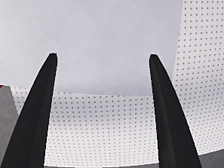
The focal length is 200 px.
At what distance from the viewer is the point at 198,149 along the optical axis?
0.554m

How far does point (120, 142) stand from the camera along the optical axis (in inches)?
20.31

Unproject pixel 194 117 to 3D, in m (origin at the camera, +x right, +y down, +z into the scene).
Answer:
(0.217, 0.097, 0.493)

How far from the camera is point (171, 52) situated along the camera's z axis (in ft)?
1.331

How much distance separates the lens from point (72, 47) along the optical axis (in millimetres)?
393

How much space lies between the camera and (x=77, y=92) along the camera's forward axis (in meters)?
0.441

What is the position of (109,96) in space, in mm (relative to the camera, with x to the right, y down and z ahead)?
(-5, 29, 449)

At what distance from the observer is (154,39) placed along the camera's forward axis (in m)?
0.391

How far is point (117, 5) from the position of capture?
0.356 m

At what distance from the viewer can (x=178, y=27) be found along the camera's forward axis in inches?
15.02

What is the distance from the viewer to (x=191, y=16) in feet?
1.220
